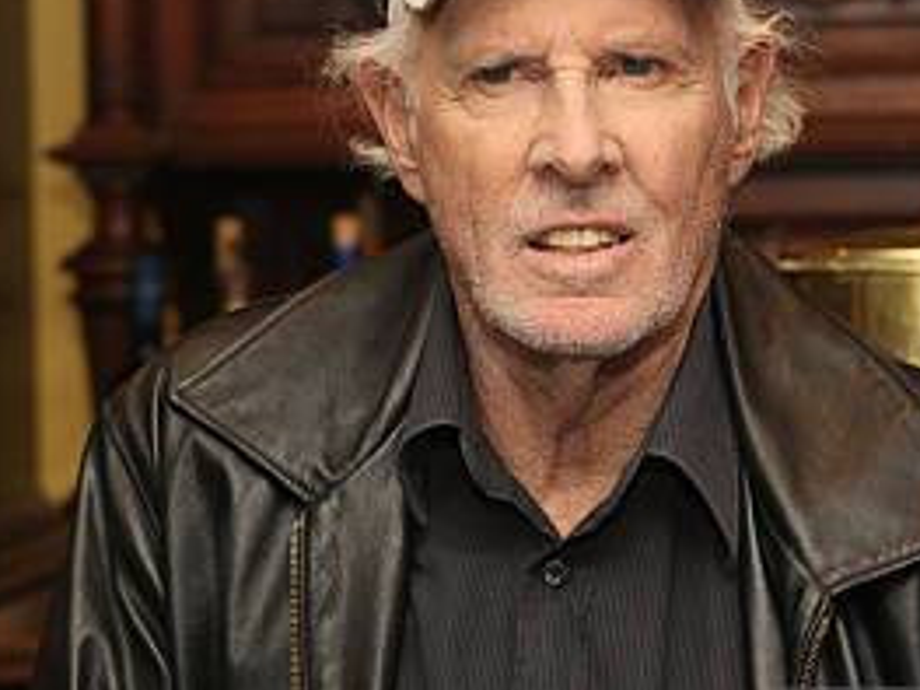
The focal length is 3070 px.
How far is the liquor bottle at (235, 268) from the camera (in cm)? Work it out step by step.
Endpoints: (227, 213), (237, 311)
Real size ≈ 10.7 cm
Size in pixels = √((237 - 227)² + (311 - 213)²) = 99 px
Distance from the camera = focal length × real size / size in pixels = 3070 × 10.7 / 99 = 331.8 cm
